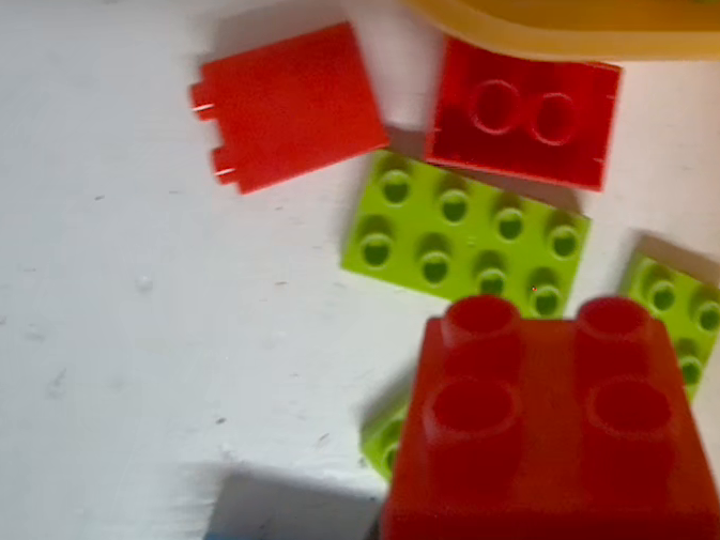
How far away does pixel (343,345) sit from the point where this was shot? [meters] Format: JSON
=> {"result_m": 0.216}
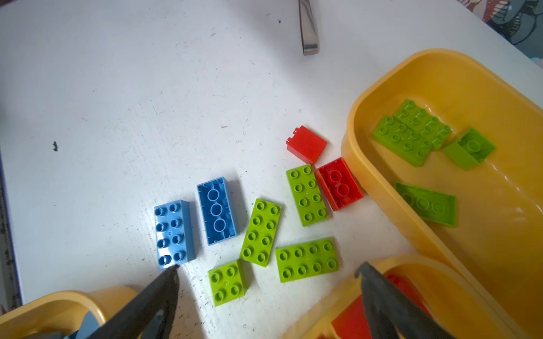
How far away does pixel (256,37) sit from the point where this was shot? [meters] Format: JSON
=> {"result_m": 0.303}
